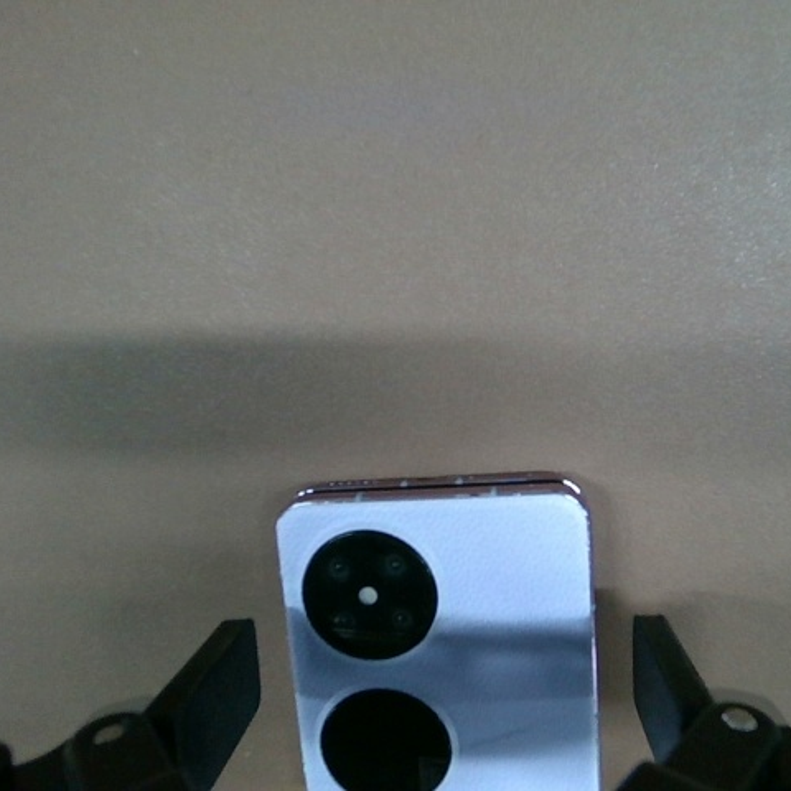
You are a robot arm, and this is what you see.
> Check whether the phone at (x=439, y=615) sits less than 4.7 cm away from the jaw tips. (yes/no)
yes
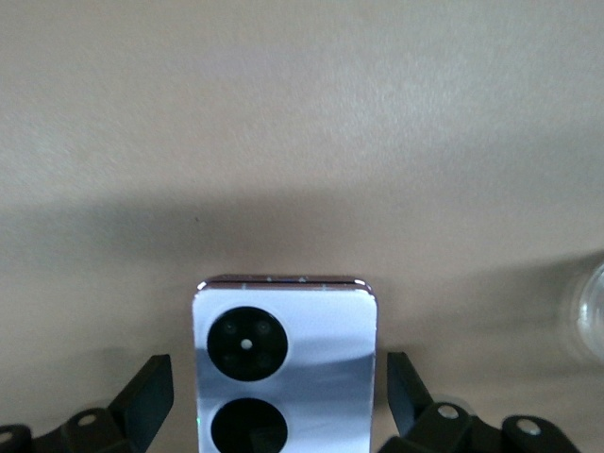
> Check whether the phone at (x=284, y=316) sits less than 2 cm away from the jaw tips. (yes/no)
no
